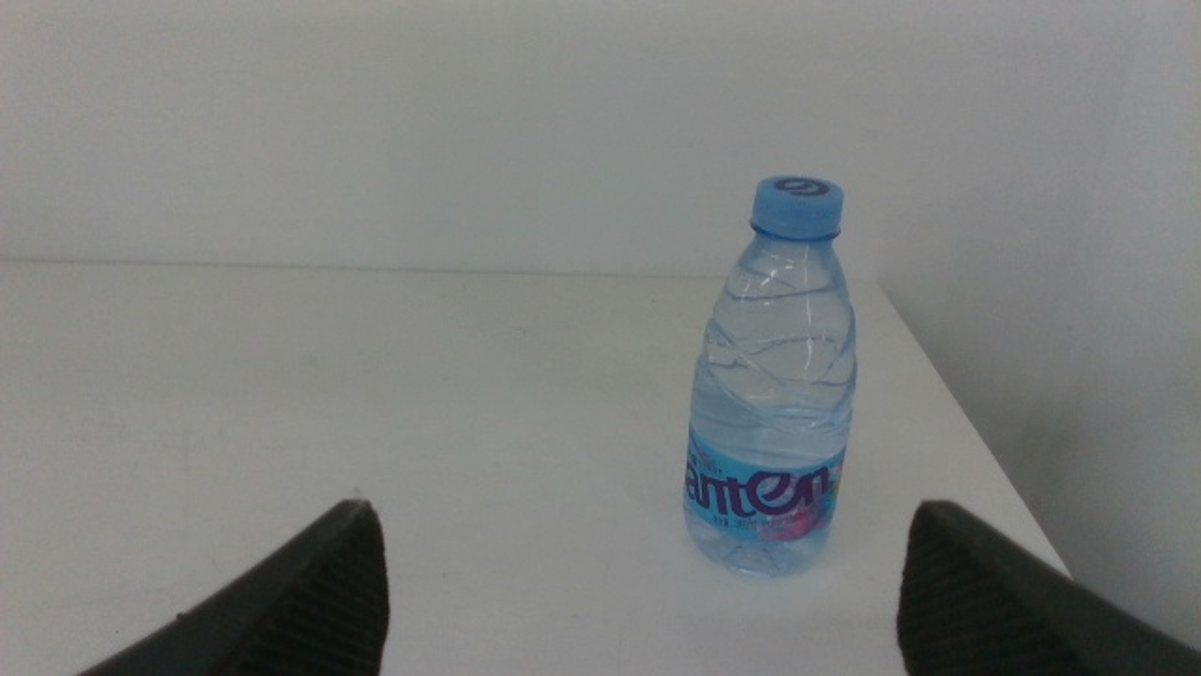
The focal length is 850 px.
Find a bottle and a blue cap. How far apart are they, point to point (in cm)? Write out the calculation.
Bottle: pixel (774, 378), depth: about 32.7 cm
Blue cap: pixel (798, 203), depth: about 30.2 cm
Difference in the image plane: about 6.3 cm
Depth difference = 32.7 - 30.2 = 2.5 cm
Straight-line distance = sqrt(difference in the image plane^2 + depth difference^2) = sqrt(6.3^2 + 2.5^2) = 6.8 cm
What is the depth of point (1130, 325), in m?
0.579
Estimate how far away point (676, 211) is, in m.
0.640
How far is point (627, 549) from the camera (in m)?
0.387
